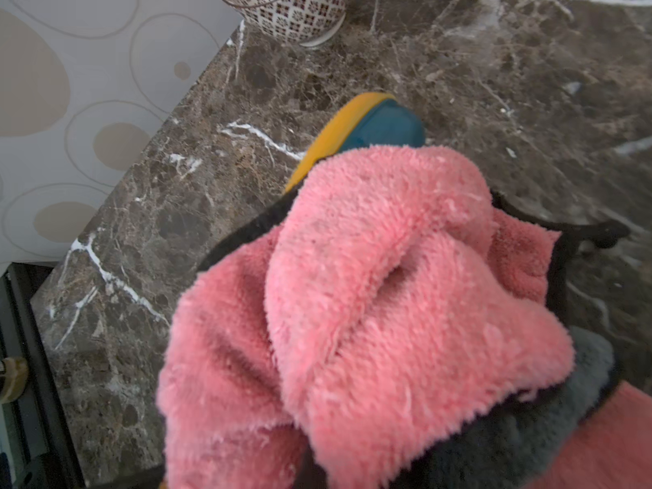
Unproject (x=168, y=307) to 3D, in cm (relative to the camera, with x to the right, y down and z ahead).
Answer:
(-13.1, 4.9, 24.3)

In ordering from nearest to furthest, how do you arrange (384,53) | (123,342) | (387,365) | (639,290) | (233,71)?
(387,365) → (639,290) → (384,53) → (123,342) → (233,71)

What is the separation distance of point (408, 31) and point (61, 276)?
403mm

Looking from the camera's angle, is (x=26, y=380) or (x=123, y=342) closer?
(x=123, y=342)

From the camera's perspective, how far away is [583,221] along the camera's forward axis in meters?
0.136

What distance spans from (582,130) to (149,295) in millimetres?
338

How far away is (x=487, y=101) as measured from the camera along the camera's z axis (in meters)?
0.170

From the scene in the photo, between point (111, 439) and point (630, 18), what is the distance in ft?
1.493

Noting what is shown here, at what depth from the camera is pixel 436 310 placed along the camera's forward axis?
61 millimetres

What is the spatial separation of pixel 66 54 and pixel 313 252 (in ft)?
1.167

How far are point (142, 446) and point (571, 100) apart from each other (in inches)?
14.65

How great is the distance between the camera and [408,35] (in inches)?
8.06

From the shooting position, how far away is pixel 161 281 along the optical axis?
0.830 ft

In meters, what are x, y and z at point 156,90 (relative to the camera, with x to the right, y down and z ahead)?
(-0.196, -0.167, 0.336)

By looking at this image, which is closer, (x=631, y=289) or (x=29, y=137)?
(x=631, y=289)

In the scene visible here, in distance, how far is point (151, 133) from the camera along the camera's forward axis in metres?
0.360

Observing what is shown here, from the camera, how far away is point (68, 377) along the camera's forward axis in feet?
0.904

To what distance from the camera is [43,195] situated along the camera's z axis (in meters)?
0.330

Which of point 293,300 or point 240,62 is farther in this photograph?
point 240,62

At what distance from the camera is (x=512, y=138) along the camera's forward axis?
159 mm

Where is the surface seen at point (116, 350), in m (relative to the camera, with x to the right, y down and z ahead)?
(-0.182, 0.087, 0.257)

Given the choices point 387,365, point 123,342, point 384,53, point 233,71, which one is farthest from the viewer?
point 233,71

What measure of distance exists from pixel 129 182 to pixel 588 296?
0.388 metres
